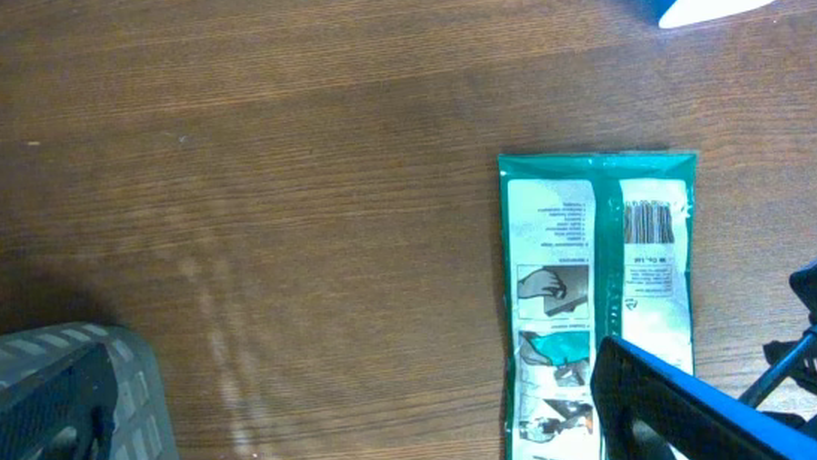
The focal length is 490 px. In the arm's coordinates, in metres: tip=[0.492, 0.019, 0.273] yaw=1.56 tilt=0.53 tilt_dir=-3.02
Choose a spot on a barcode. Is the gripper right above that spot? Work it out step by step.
Barcode: at (648, 230)
Spot straight below the gripper: (383, 264)
Gap right in the image ≈ 0.191 m
Gap up in the image ≈ 0.028 m
Image right, in the arm's axes = (cos(yaw), sin(yaw)) = (cos(1.56), sin(1.56)) = (0.011, 1.000)
Image up, in the arm's axes = (-sin(yaw), cos(yaw)) = (-1.000, 0.011)
Move = gap right × image right + gap up × image up = 0.191 × (0.011, 1.000) + 0.028 × (-1.000, 0.011) = (-0.026, 0.191) m
Target = tip + move = (0.492, 0.019) + (-0.026, 0.191) = (0.466, 0.210) m
Distance to move = √((-0.026)² + 0.191²) = 0.193 m
Lined up (within 0.02 m)? 0.193 ≥ 0.02, so no
